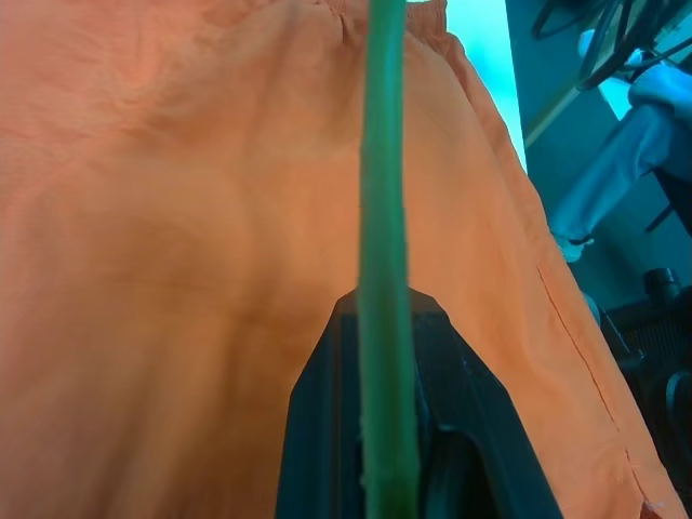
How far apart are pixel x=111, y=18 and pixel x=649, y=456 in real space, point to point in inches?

Roughly 10.6 in

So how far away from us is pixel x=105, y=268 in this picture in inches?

Roughly 5.1 in

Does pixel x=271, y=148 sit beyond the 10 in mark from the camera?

Nope

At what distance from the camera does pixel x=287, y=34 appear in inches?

Roughly 8.6 in

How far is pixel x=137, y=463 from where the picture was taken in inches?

Roughly 4.2 in

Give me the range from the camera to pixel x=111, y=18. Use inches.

Roughly 7.3 in

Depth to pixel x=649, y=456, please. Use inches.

Roughly 5.5 in

